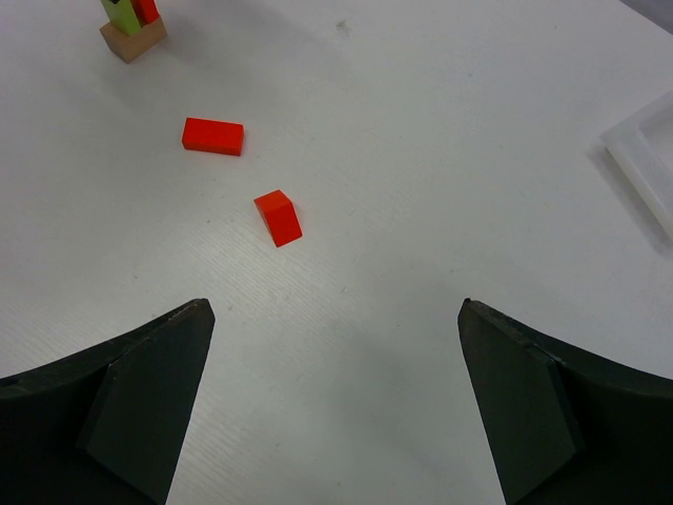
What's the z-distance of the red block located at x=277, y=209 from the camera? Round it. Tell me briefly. 0.34 meters.
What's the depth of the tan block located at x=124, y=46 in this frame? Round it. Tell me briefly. About 0.37 meters.
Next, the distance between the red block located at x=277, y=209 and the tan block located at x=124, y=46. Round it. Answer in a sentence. I get 0.21 meters.
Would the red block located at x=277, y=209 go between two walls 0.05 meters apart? Yes
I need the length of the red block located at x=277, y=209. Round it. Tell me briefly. Best guess, 0.04 meters.
